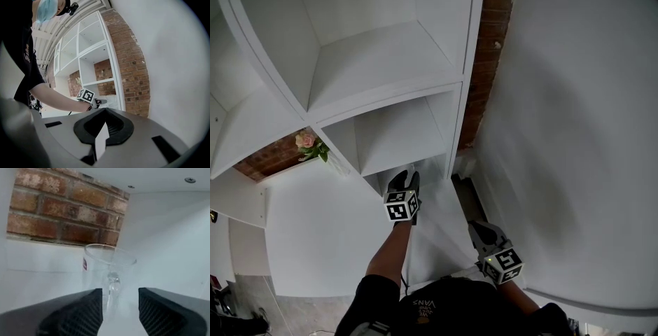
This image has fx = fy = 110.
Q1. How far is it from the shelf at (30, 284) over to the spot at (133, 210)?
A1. 10.9 inches

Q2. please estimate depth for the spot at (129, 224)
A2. 10.5 inches

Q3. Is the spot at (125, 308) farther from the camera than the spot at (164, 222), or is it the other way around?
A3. the spot at (125, 308)

